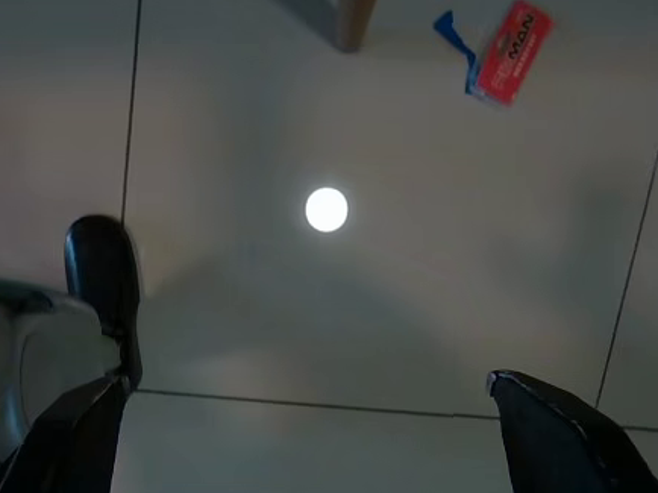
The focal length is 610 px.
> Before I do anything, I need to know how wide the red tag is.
Just about 0.045 metres.
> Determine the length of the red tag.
It's about 0.098 metres long.
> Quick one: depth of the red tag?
It's roughly 0.628 metres from the lens.
